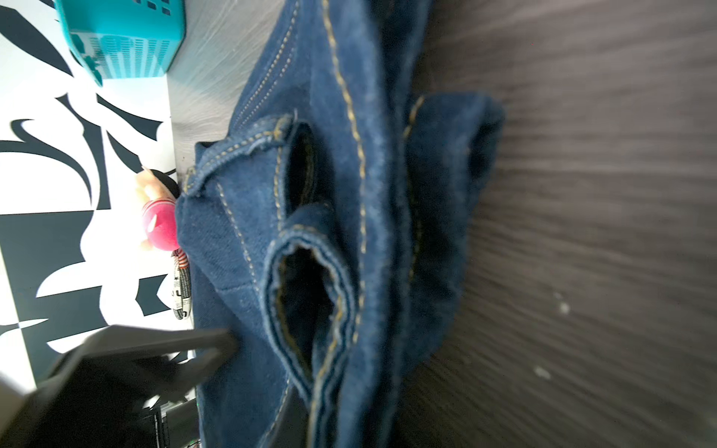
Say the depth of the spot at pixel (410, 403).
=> The spot at pixel (410, 403) lies at roughly 8.2 cm from the camera.
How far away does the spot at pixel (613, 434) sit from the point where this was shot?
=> From the lens, the spot at pixel (613, 434) is about 4.4 cm away.
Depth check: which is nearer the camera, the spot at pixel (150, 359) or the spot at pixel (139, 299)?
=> Looking at the spot at pixel (150, 359) and the spot at pixel (139, 299), the camera sits closer to the spot at pixel (150, 359).
